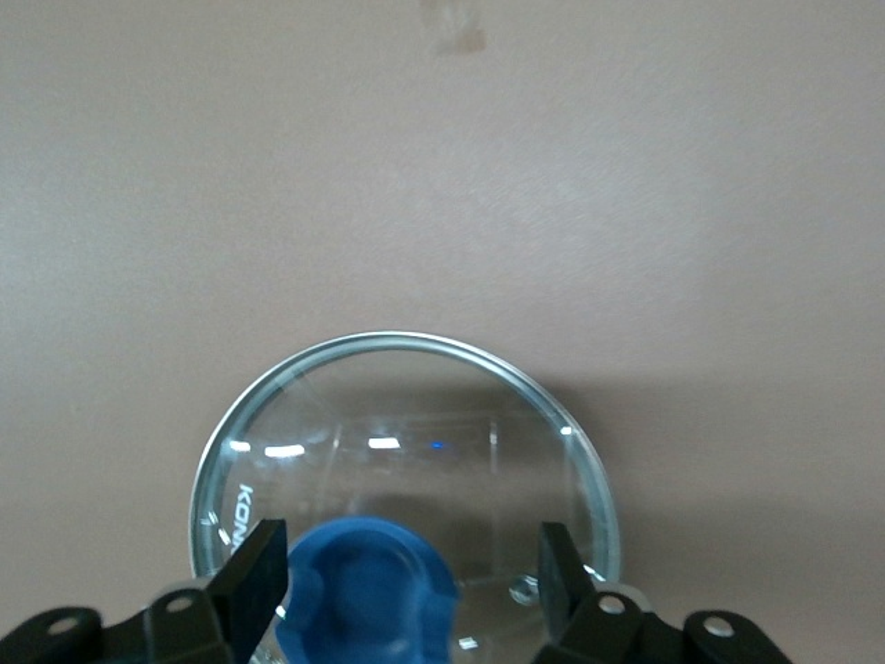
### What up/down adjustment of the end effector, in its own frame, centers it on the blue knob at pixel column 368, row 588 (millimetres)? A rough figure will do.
19 millimetres down.

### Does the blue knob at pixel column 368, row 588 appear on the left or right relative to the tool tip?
Left.

